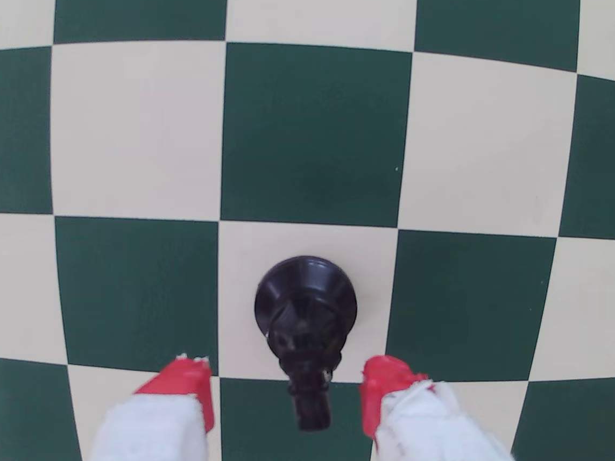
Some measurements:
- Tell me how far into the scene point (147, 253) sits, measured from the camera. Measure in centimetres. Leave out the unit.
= 13.7
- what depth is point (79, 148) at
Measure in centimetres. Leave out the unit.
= 13.0
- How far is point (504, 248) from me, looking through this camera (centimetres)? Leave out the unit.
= 13.9
